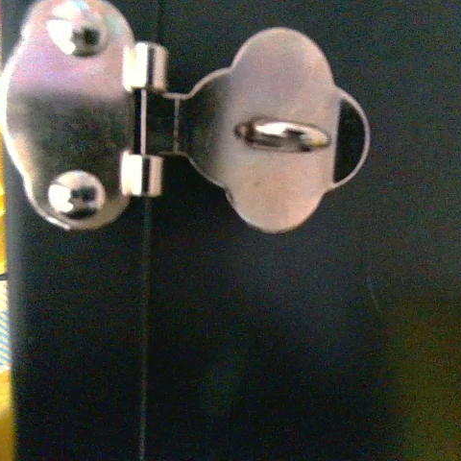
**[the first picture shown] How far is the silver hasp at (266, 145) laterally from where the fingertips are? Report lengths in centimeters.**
0.3 cm to the left.

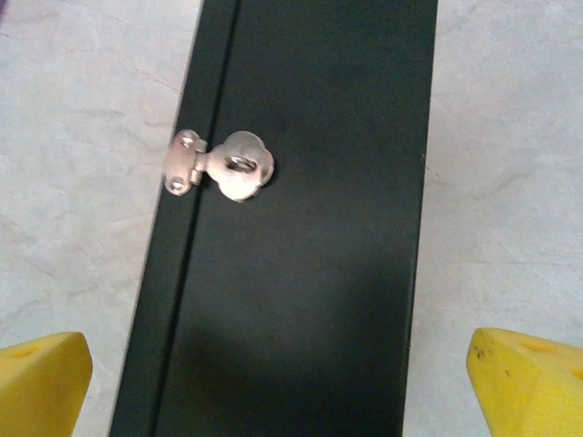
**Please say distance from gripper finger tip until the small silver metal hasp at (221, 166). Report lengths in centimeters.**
6.0 cm.

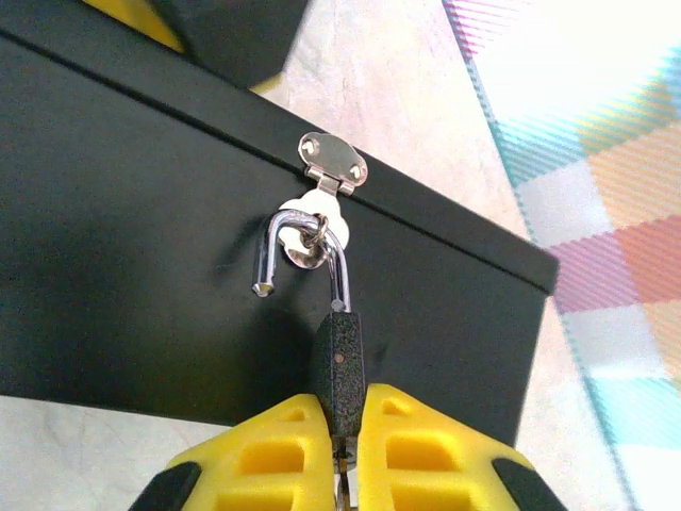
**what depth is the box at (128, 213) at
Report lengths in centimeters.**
10.3 cm.

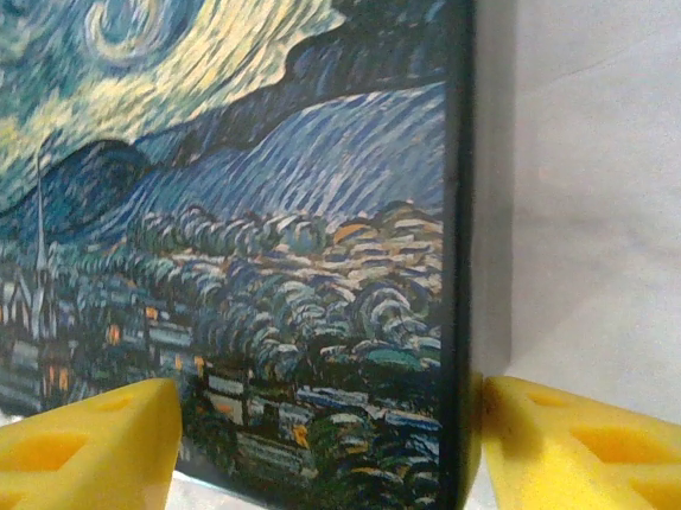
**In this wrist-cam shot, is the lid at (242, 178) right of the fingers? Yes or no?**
No.

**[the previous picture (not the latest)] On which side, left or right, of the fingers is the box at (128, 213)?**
Left.

